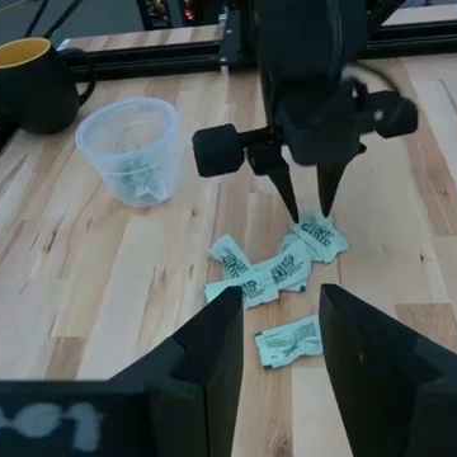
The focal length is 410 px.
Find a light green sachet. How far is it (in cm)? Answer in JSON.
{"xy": [288, 342], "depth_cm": 33.1}
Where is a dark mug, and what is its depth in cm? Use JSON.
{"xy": [37, 99], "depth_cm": 53.9}
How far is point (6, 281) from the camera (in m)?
0.41
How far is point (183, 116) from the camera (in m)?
0.58
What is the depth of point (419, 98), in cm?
55.9
